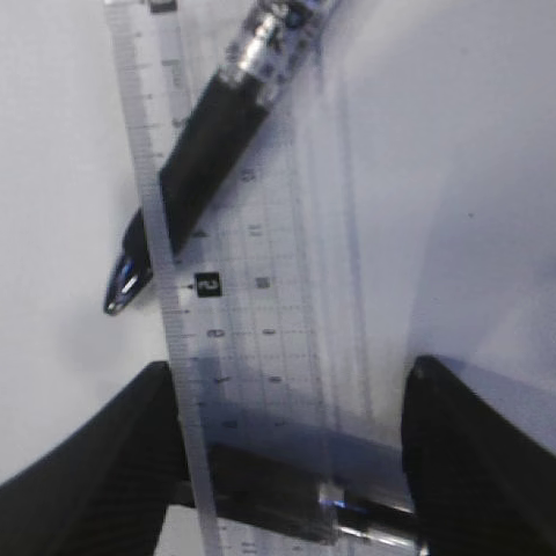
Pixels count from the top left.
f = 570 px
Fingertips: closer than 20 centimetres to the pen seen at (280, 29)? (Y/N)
Y
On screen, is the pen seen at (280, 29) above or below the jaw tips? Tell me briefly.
The pen seen at (280, 29) appears above the jaw tips in the picture.
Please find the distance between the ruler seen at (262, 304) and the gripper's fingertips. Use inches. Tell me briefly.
The gap between the jaw tips and the ruler seen at (262, 304) is about 0.8 inches.
